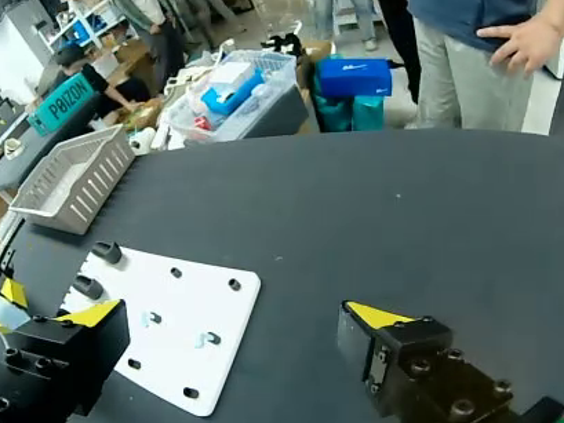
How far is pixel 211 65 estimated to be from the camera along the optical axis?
134.2 cm

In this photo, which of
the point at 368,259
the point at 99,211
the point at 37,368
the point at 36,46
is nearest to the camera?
the point at 37,368

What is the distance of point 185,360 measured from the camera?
254 mm

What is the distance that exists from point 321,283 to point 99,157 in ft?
1.493

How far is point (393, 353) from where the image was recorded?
0.067 m

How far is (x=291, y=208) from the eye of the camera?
35.2 cm

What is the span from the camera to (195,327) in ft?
0.903

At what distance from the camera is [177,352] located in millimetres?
261

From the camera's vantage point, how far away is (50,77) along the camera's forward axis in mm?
2593

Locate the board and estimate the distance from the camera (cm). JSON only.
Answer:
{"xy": [225, 309], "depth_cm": 28.0}

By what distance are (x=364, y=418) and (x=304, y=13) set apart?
4.071 metres

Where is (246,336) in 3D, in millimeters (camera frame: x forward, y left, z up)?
(266, 32, -124)

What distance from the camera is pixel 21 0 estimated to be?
2.335 meters

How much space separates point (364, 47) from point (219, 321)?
2.560 meters

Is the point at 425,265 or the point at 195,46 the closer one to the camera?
the point at 425,265

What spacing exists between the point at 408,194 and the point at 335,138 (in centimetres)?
14.6

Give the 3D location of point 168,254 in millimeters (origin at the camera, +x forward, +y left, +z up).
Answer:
(360, 148, -58)

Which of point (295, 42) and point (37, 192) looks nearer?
point (37, 192)
